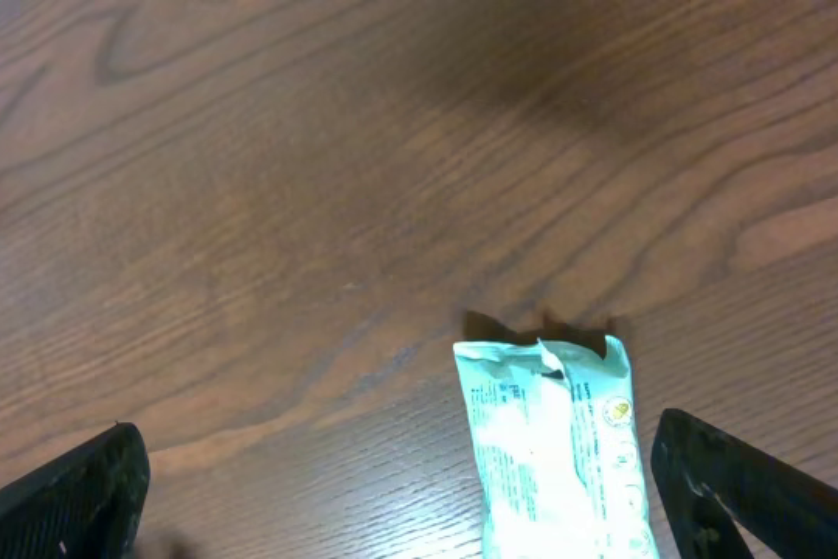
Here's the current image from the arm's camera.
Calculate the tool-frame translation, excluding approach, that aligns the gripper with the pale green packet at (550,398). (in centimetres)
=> right 6.9 cm; down 6.7 cm
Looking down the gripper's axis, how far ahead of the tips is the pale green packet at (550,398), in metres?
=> 0.105 m
